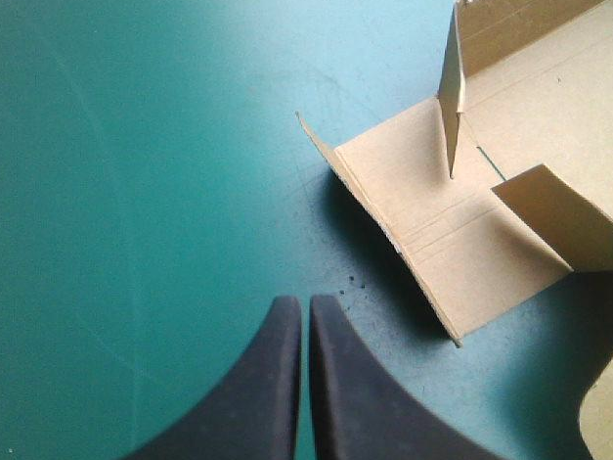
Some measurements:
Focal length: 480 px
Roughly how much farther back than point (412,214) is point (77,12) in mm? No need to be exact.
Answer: 98 mm
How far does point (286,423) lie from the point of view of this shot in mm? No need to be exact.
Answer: 71 mm
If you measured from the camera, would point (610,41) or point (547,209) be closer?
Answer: Point (547,209)
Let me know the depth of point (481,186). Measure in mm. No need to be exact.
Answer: 384 mm
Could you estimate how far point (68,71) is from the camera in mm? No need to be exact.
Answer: 460 mm
